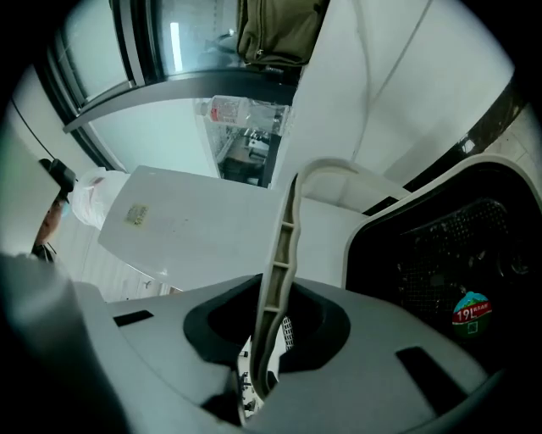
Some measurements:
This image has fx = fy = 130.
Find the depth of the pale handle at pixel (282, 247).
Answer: Approx. 3.8 inches
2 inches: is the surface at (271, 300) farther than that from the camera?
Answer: Yes
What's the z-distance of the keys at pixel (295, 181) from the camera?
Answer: This photo doesn't show any keys.
